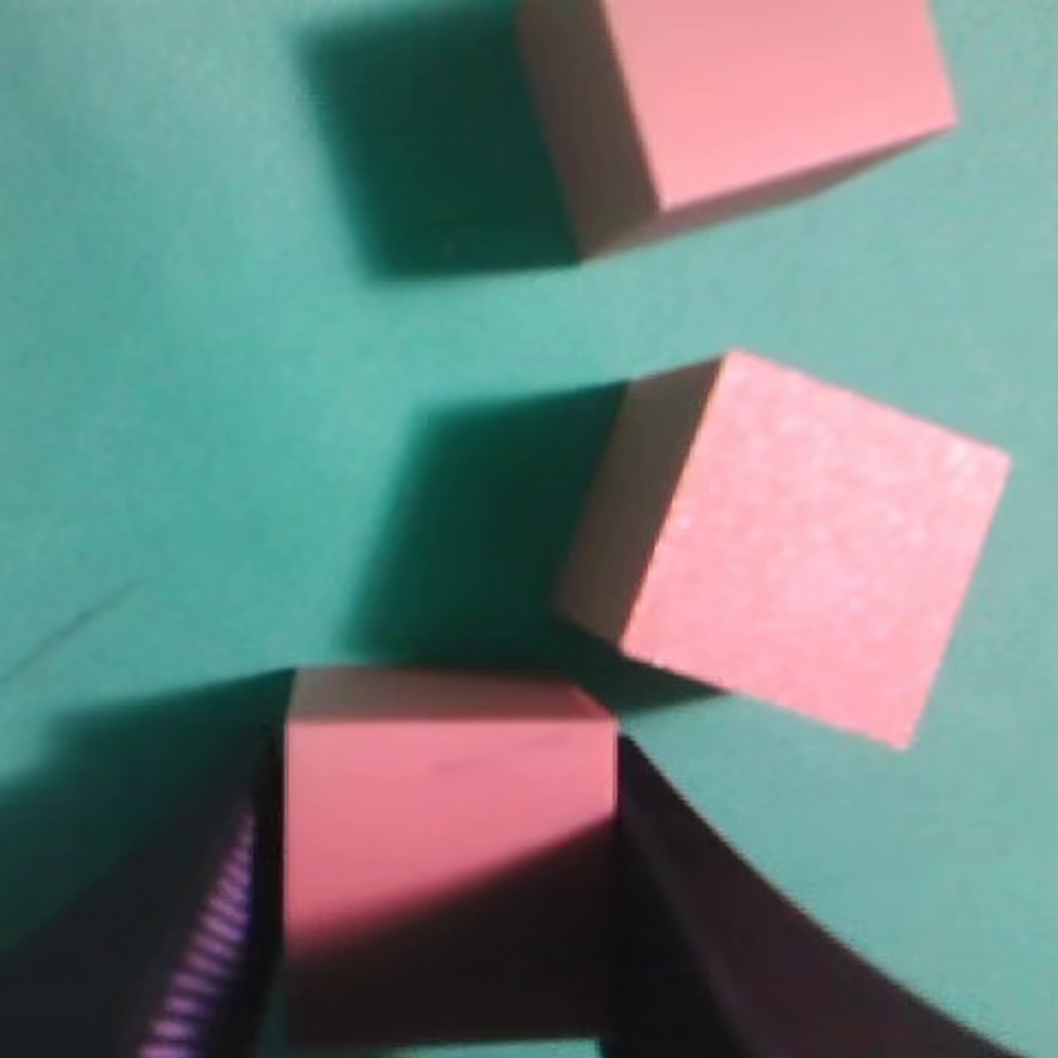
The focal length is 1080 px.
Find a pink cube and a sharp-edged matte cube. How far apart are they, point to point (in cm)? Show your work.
Pink cube: pixel (688, 111), depth ≈ 10.2 cm
Sharp-edged matte cube: pixel (783, 530), depth ≈ 10.5 cm
Difference in the image plane ≈ 4.1 cm
Depth difference = 10.5 - 10.2 = 0.3 cm
Total distance = √(difference in the image plane² + depth difference²) = √(4.1² + 0.3²) = 4.1 cm
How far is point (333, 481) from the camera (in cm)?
12.9
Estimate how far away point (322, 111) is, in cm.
12.7
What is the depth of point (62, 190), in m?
0.12
